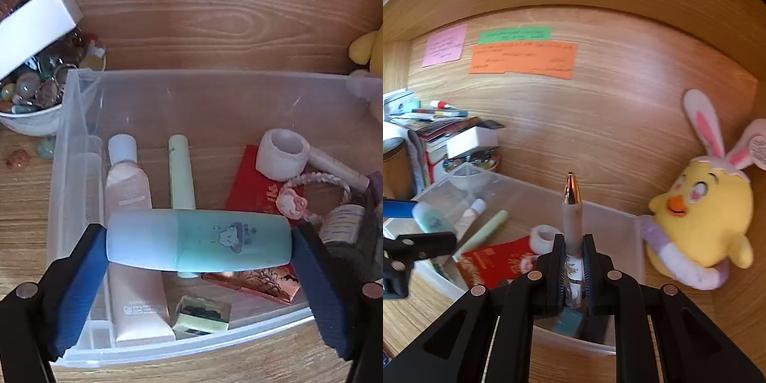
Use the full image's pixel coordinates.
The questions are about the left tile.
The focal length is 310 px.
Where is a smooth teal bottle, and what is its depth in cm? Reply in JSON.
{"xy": [199, 241], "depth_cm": 11.0}
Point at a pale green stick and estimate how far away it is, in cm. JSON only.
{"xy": [182, 173], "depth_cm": 21.5}
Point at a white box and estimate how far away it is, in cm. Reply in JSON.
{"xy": [27, 33], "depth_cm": 17.5}
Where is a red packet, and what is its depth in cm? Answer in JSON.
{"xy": [254, 186], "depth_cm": 22.3}
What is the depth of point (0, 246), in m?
0.172
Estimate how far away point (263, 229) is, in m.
0.114
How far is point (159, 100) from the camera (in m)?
0.210
